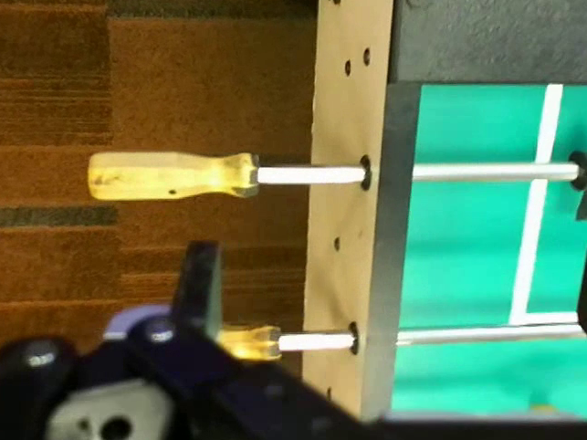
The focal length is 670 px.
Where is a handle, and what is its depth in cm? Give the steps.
Pixel: (131, 176)
Opposite edges: (88, 176), (256, 176)
Apparent size = 256 - 88 = 168 px
Real size ≈ 11.7 cm
Distance from the camera = focal length × real size / apparent size = 670 × 11.7 / 168 = 46.7 cm
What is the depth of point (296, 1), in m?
1.22
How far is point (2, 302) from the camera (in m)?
1.30
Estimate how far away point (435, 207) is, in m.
0.65
